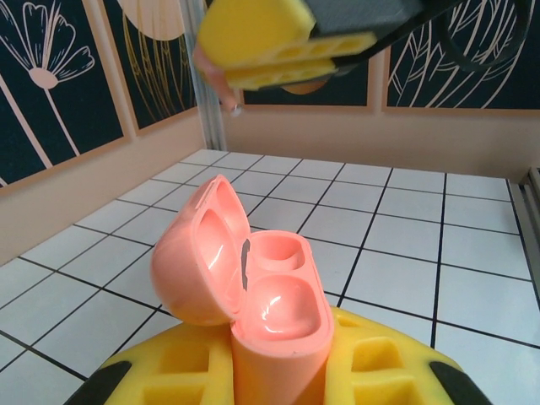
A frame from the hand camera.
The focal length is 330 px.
Of the spot at pixel column 480, row 359 and the charging case at column 278, row 312, the lower depth value goes to the charging case at column 278, row 312.
From where the picture was taken, the spot at pixel column 262, row 70 is about 14.1 cm away.
The camera is separated from the spot at pixel column 103, row 239 by 55.5 cm.
The distance between the lens and the spot at pixel column 233, row 263 is 8.4 cm.
The straight-line distance between the spot at pixel column 440, row 315 and the spot at pixel column 103, row 239 is 50.6 cm.
